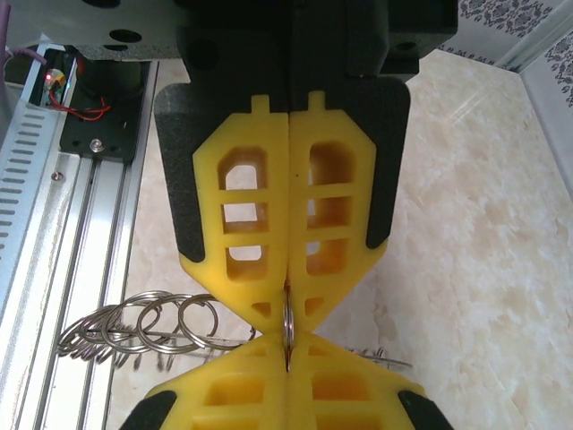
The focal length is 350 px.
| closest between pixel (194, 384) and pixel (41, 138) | Pixel (194, 384). |
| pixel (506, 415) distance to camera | 16 inches. |
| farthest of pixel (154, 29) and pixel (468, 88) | Pixel (468, 88). |
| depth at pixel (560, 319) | 19 inches. |
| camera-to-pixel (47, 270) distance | 12 inches. |
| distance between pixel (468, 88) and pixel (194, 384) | 29 inches. |
